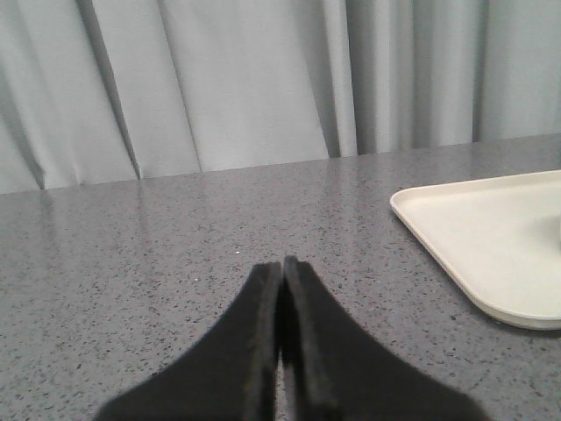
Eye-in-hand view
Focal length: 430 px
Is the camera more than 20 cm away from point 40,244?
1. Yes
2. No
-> 1
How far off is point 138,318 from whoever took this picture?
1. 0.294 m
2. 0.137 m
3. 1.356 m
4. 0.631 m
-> 1
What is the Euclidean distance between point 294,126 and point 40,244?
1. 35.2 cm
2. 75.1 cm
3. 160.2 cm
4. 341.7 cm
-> 1
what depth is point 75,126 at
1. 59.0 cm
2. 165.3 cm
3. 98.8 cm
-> 1
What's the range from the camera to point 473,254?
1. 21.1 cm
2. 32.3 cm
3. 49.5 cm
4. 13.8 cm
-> 2
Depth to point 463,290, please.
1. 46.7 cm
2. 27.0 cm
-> 2
